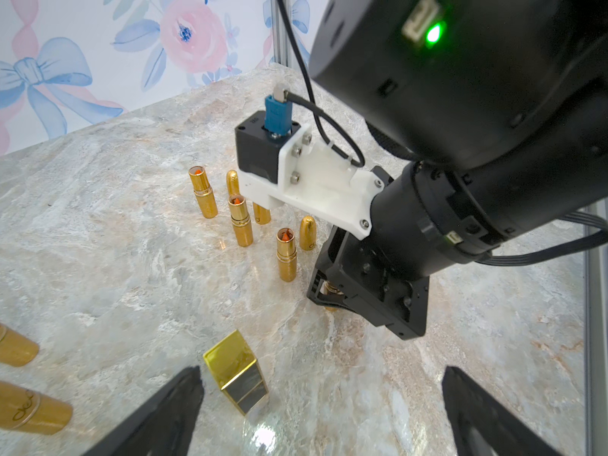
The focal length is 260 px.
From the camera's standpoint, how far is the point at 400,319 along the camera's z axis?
13.4 centimetres

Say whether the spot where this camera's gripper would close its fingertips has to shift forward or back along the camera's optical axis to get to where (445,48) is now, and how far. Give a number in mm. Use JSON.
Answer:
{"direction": "back", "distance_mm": 37}

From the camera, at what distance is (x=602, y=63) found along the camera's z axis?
63mm

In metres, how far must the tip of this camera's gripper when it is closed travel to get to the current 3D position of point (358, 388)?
0.13

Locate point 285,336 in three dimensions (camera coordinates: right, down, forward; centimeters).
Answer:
(-1.6, 9.1, 23.0)

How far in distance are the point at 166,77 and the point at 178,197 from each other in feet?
1.06

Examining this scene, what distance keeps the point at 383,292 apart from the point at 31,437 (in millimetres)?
258

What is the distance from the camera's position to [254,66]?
674 millimetres

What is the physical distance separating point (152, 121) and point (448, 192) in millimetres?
512

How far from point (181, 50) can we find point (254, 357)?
594 mm

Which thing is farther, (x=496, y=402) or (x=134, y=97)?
(x=134, y=97)

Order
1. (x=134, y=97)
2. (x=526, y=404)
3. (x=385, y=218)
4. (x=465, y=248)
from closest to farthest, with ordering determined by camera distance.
(x=465, y=248), (x=385, y=218), (x=526, y=404), (x=134, y=97)

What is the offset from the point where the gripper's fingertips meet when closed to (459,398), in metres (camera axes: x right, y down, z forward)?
(0.044, 0.001, -0.014)

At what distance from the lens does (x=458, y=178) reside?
4.15 inches

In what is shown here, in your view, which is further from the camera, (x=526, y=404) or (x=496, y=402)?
(x=526, y=404)

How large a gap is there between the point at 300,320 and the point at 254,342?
0.04 m

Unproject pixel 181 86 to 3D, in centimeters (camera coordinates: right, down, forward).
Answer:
(-25.4, -27.6, 56.1)

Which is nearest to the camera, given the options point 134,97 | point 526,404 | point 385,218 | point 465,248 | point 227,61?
point 465,248

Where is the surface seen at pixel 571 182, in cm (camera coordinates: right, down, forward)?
(9.3, -1.5, 8.2)

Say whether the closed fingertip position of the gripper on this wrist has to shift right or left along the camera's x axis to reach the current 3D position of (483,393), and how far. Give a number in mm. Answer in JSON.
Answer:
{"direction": "right", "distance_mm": 48}

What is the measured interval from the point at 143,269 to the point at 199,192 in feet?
0.31

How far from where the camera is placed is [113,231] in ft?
1.02

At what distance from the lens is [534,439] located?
0.188 feet

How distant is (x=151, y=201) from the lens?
343 mm

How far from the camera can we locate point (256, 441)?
0.598ft

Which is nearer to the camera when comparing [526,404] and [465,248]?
[465,248]

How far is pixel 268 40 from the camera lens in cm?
66.3
